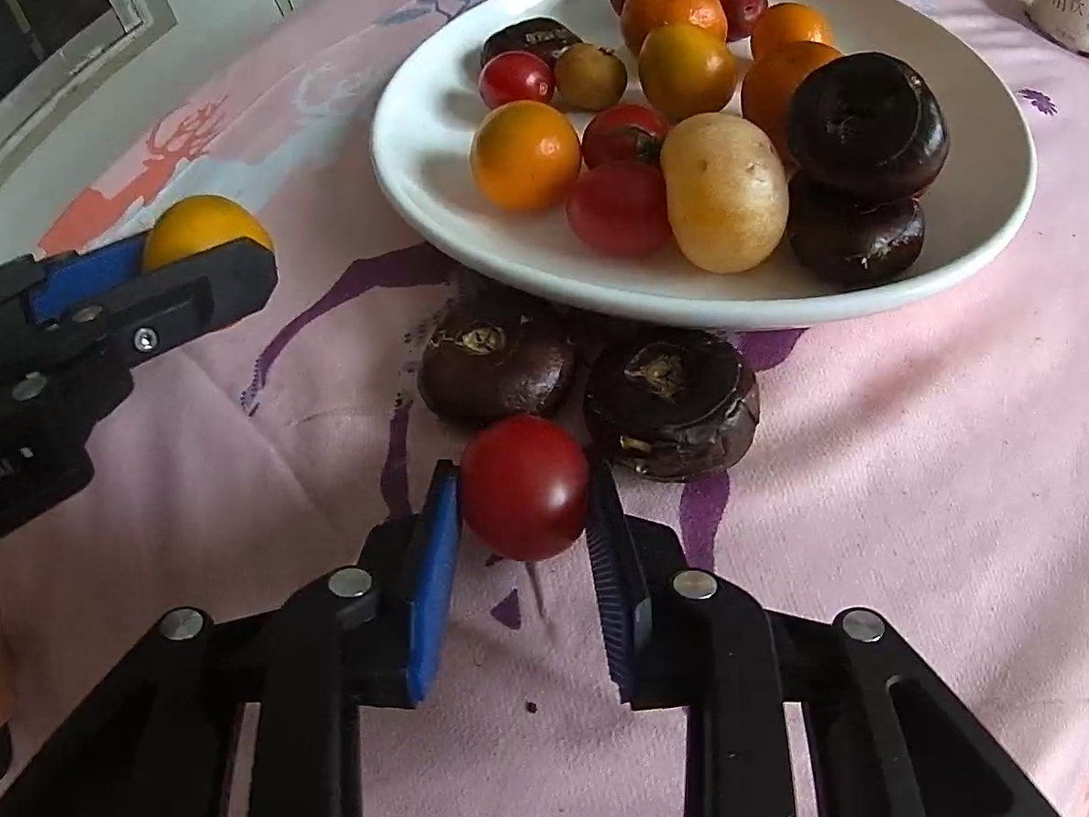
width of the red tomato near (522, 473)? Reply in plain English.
Probably around 1.1 inches.
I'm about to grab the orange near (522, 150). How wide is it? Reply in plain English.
About 1.4 inches across.
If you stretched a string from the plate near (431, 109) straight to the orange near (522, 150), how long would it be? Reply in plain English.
Approximately 3.2 inches.
